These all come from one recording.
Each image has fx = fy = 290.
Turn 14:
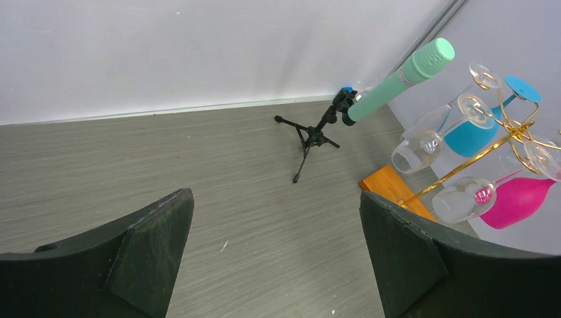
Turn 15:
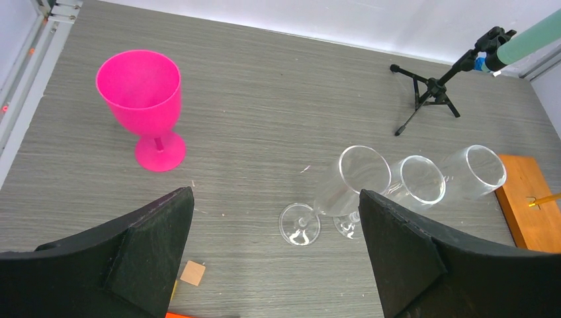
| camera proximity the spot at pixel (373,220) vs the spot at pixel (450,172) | The spot at pixel (373,220) |
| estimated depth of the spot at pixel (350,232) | 0.462 metres |
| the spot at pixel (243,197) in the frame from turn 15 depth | 0.446 metres |
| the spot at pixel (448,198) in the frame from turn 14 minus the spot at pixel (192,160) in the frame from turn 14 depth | -0.095 metres |
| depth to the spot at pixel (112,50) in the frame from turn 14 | 0.494 metres |
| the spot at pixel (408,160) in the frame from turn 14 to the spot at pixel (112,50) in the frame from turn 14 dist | 0.582 metres |
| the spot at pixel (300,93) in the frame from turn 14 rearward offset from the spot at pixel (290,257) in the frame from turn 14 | 0.277 metres |
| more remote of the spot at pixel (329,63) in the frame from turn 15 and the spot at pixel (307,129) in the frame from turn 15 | The spot at pixel (329,63) in the frame from turn 15 |
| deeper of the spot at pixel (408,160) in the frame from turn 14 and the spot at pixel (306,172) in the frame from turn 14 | The spot at pixel (306,172) in the frame from turn 14 |
